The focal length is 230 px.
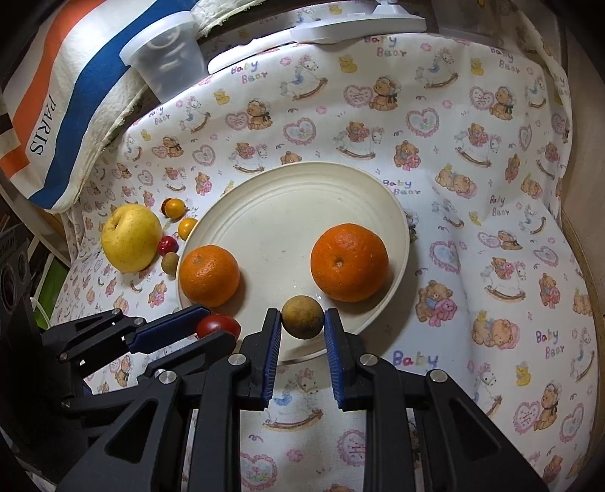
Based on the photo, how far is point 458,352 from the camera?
0.117 meters

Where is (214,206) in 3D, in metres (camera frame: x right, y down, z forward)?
(-0.094, -0.051, 0.230)

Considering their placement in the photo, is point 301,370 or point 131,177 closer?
point 301,370

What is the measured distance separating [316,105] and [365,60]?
70 millimetres

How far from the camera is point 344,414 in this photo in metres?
0.118

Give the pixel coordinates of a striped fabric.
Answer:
(56, 106)

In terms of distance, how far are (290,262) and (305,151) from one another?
0.446 feet

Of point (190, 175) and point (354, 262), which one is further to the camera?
point (190, 175)

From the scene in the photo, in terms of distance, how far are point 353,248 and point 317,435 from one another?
0.119 m

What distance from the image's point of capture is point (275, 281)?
182 mm

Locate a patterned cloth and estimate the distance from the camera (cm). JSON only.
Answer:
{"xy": [491, 265], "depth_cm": 14.9}

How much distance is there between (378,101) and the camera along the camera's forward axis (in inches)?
7.19

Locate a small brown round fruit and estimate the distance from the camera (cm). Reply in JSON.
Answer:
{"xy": [302, 316], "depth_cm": 11.5}

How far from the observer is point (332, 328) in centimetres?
10.2

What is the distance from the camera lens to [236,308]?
0.584 ft

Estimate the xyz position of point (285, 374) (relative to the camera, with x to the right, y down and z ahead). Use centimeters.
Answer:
(-1.2, 8.0, 14.3)

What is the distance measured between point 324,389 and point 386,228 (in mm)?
126

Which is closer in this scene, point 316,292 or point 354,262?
point 354,262

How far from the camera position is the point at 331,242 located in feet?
0.459

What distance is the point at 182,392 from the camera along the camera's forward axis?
0.063m
